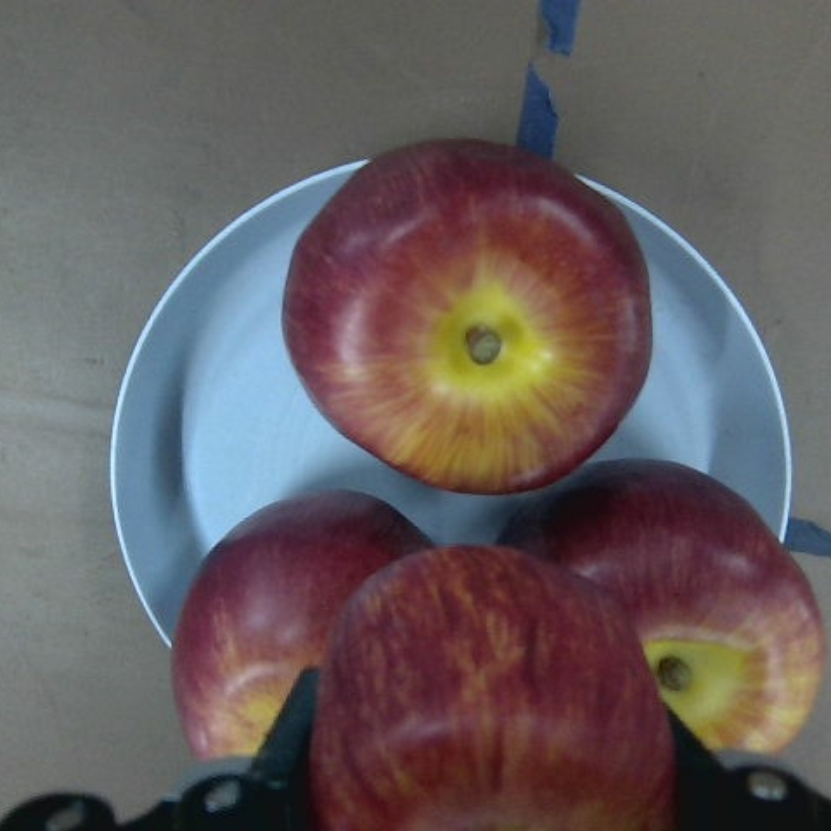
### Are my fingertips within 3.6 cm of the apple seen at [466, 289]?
nope

